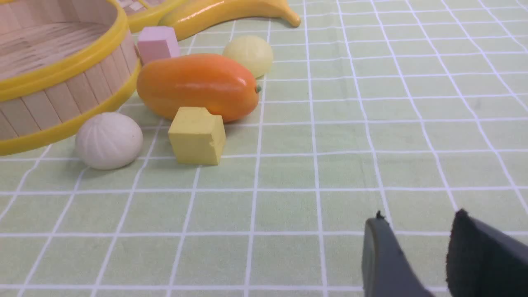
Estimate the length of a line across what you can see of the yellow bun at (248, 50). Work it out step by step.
Actual span ≈ 5.1 cm
Opposite edges: (232, 39), (271, 66)
Span in pixels = sqrt((271 - 232)^2 + (66 - 39)^2) = 47 px
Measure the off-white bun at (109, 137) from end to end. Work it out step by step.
Actual span ≈ 4.7 cm
Opposite edges: (109, 112), (109, 169)
Span in pixels = 169 - 112 = 57 px
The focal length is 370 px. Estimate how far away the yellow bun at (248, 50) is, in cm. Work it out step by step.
Distance = focal length * actual span / span in pixels = 370 * 5.1 / 47 = 40.1 cm
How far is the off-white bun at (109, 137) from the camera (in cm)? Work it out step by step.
Distance = focal length * actual span / span in pixels = 370 * 4.7 / 57 = 30.5 cm
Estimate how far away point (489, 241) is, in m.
0.095
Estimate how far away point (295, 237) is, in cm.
25.8
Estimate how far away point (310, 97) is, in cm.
37.5
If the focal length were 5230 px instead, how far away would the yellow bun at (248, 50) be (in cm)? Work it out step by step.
Distance = focal length * actual span / span in pixels = 5230 * 5.1 / 47 = 567.5 cm
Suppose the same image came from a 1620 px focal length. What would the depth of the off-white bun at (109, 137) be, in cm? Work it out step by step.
Distance = focal length * actual span / span in pixels = 1620 * 4.7 / 57 = 133.6 cm
